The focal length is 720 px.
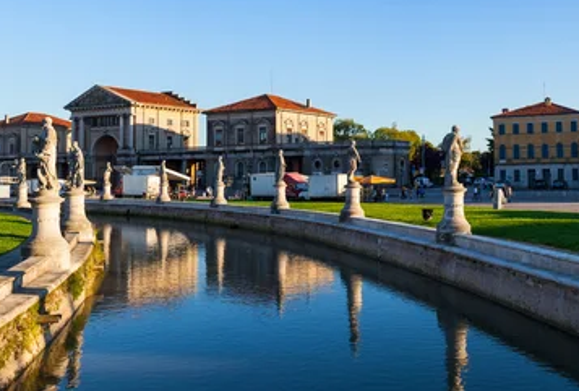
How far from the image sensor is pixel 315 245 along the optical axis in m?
28.8

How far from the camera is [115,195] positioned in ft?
234

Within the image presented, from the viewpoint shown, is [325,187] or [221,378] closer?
[221,378]

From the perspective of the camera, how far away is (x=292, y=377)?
36.7 ft

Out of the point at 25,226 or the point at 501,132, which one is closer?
the point at 25,226

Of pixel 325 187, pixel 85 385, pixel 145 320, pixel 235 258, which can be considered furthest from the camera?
pixel 325 187

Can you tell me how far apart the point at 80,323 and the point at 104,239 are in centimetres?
1866

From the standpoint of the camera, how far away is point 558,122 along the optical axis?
73.5m

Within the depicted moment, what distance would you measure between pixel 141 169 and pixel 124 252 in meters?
38.7

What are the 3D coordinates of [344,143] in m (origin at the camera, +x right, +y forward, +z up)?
(5.60, 72.91, 5.26)

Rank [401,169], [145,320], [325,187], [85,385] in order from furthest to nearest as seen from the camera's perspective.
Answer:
[401,169], [325,187], [145,320], [85,385]

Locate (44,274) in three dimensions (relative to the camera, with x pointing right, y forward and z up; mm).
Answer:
(-4777, 14740, -1535)

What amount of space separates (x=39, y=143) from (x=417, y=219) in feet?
52.5

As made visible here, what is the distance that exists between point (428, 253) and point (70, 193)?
1202 centimetres

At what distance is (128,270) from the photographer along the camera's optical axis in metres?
23.2

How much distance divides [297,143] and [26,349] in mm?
65453

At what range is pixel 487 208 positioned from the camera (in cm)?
3661

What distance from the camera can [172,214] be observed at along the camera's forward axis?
44606 mm

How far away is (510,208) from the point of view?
36340mm

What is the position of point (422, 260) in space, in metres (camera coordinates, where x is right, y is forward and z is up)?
(3.73, 20.20, -1.81)

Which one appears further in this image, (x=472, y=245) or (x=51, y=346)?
(x=472, y=245)

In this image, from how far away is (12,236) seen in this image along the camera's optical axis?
932 inches

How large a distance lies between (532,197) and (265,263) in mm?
36170
